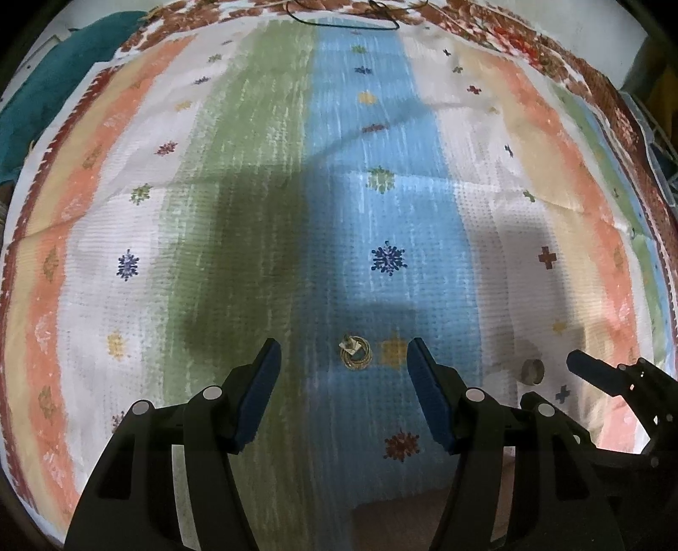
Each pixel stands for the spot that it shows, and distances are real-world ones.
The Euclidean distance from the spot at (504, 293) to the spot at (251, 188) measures 0.193 metres.
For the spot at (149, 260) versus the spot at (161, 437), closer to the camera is the spot at (161, 437).
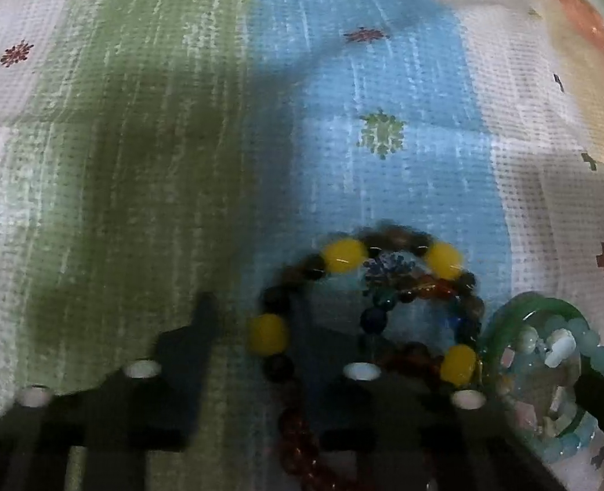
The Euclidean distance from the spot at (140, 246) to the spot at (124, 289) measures 0.016 metres.
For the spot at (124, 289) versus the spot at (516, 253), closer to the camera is the spot at (124, 289).
